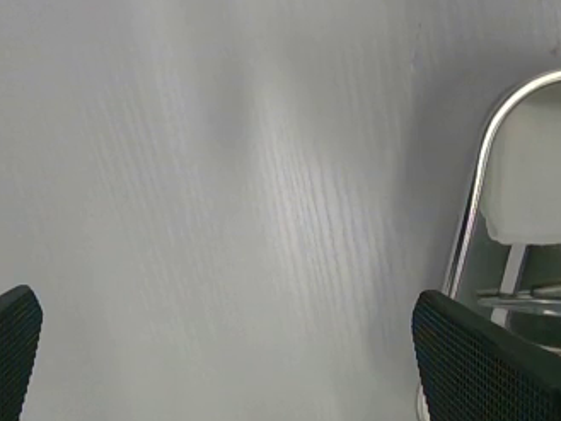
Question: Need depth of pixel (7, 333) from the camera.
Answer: Approximately 0.126 metres

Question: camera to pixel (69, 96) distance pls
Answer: Approximately 0.290 metres

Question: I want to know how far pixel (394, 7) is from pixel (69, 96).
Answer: Approximately 0.144 metres

